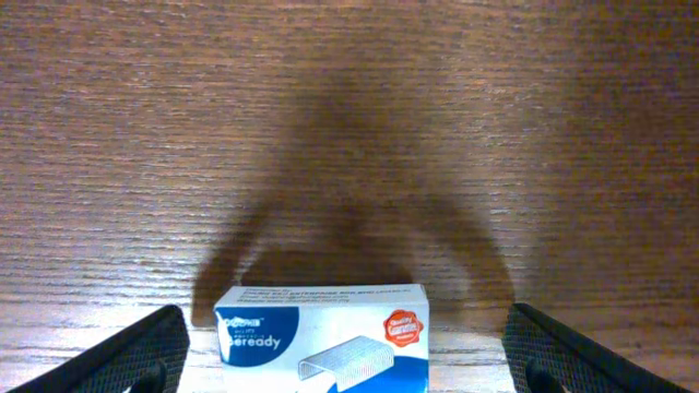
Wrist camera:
how far from the box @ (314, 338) are the gripper tips right now
Answer in mm.

roughly 14 millimetres

